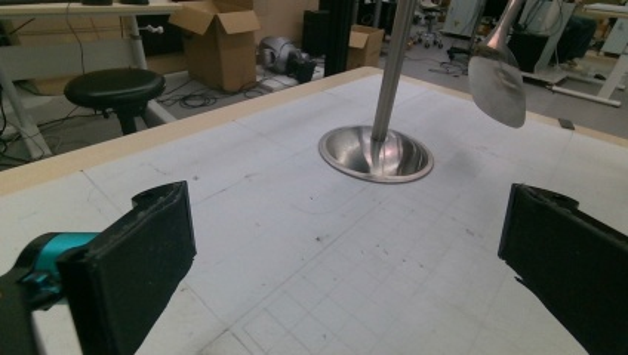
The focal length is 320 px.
1. Pixel (545, 56) or pixel (482, 95): which one is farther away from the camera?
pixel (545, 56)
2. What's the spatial distance between pixel (545, 56) and pixel (305, 326)?
~158.1 inches
3. Depth reading at pixel (434, 48)?
~164.2 inches
